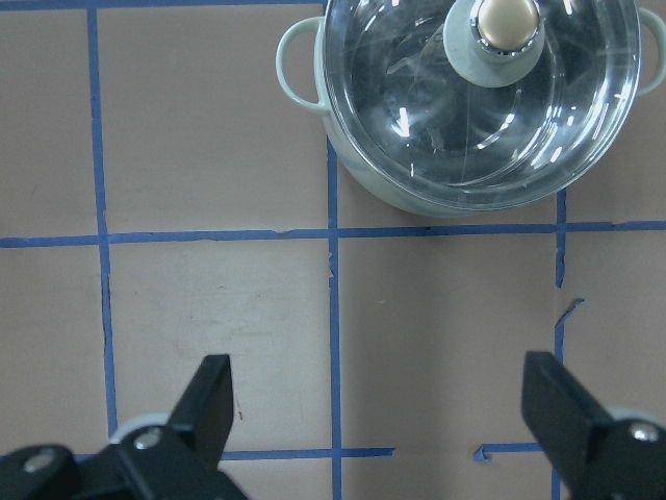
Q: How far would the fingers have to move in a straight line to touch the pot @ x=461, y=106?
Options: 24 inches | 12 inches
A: 12 inches
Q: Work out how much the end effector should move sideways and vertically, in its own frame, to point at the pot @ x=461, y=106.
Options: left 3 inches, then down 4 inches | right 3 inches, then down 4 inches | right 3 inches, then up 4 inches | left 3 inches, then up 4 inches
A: right 3 inches, then up 4 inches
